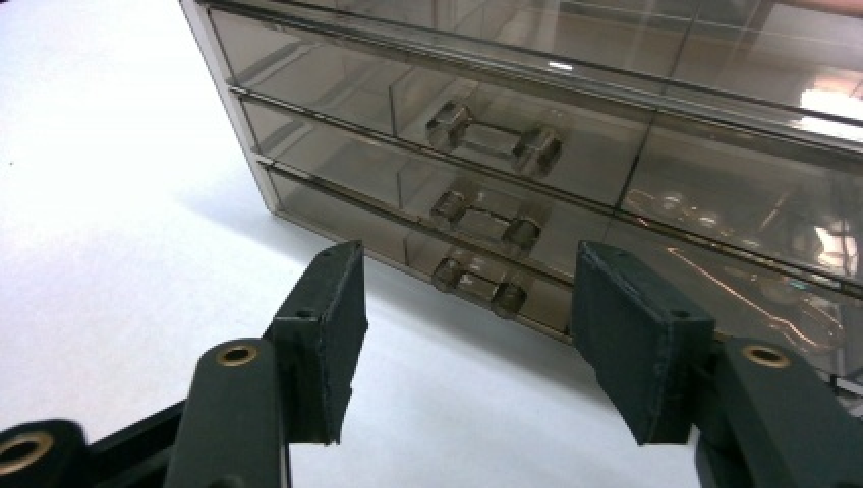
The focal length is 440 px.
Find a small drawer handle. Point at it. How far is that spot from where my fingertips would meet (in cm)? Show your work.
Where the fingertips would meet: at (465, 269), depth: about 11.2 cm
Small drawer handle: at (532, 147), depth: about 11.1 cm
Forward = object depth - fingertip depth = 11.1 - 11.2 = -0.1 cm
Right of the fingertips: about 1.7 cm
Down from the fingertips: about -3.1 cm
Distance = sqrt(forward^2 + right^2 + down^2) = sqrt((-0.1)^2 + 1.7^2 + (-3.1)^2) = 3.5 cm
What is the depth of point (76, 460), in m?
0.053
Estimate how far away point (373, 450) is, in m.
0.150
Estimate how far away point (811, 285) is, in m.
0.108
